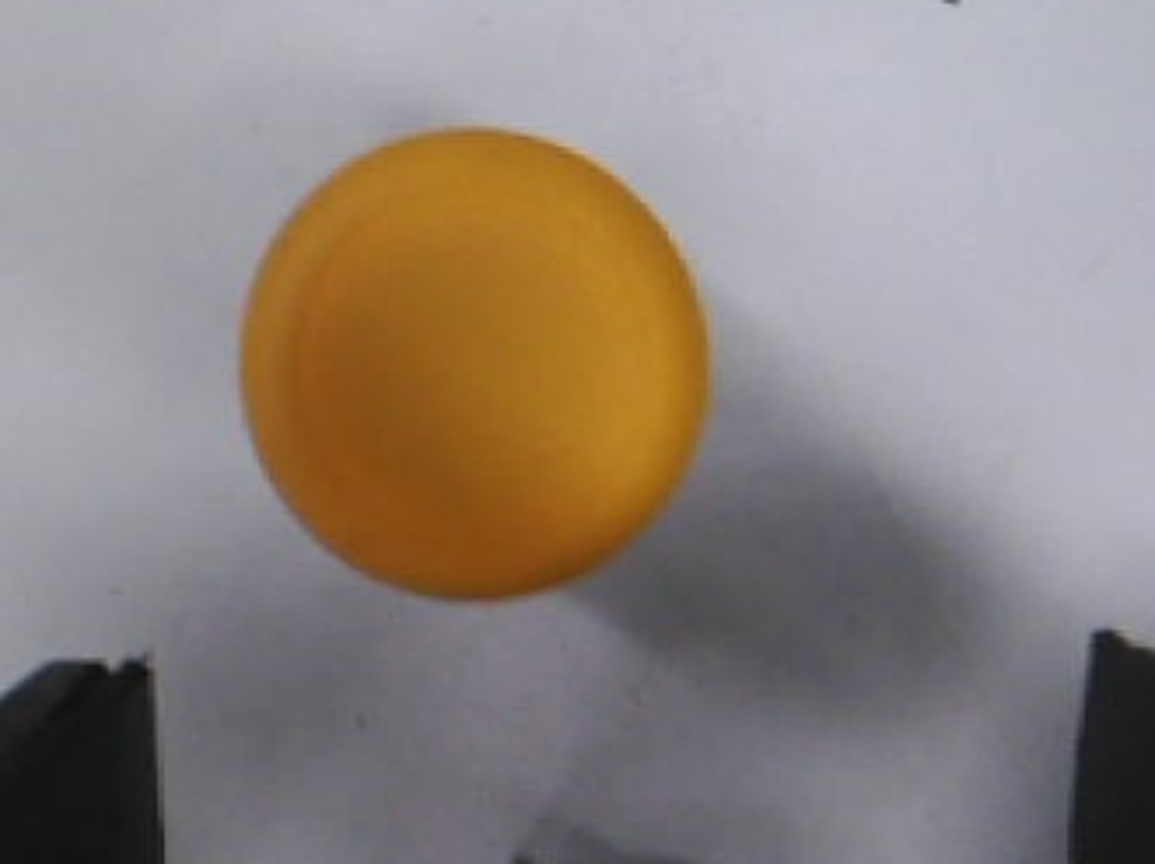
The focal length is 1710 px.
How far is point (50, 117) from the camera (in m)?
0.208
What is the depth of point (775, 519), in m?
0.217
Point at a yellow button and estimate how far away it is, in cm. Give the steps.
Pixel: (477, 369)
Endpoints: (243, 363), (708, 363)
Apparent span = 708 - 243 = 465 px
Actual span ≈ 3.8 cm
Depth = focal length × actual span / apparent span = 1710 × 3.8 / 465 = 14.0 cm
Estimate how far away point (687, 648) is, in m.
0.217
